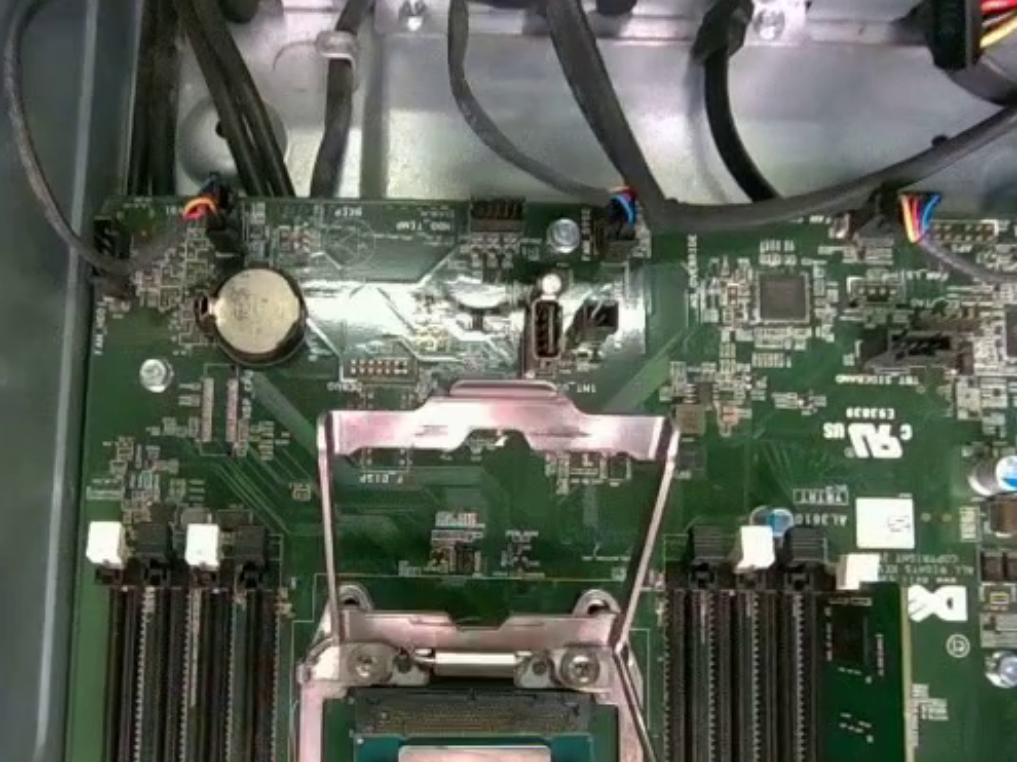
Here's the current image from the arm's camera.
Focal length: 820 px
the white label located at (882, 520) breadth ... 0.5 inches
